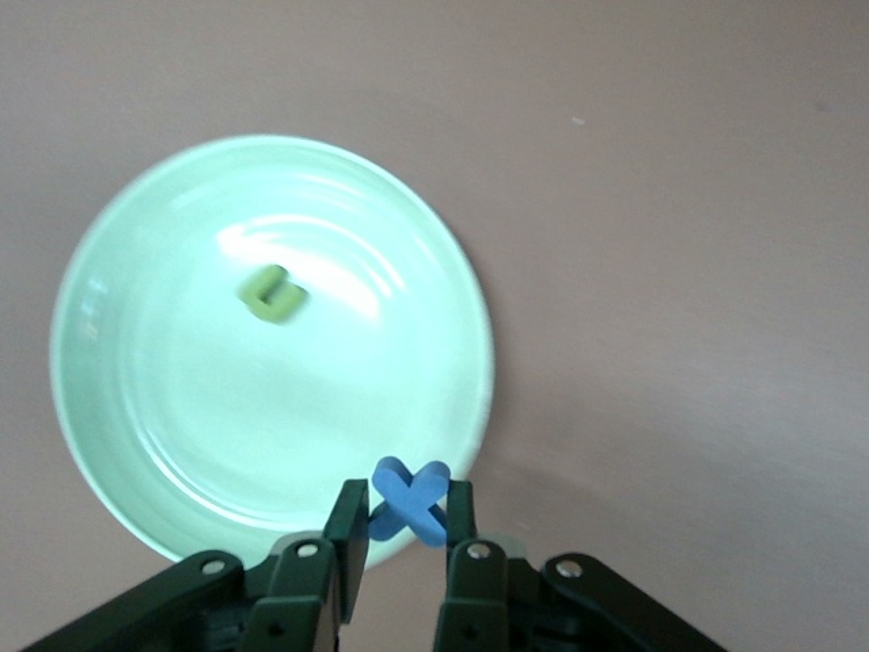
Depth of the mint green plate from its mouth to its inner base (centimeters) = 2.2
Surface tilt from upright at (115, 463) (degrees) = 43
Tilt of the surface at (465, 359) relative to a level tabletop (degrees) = 45
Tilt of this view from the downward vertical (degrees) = 4
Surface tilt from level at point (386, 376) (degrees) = 2
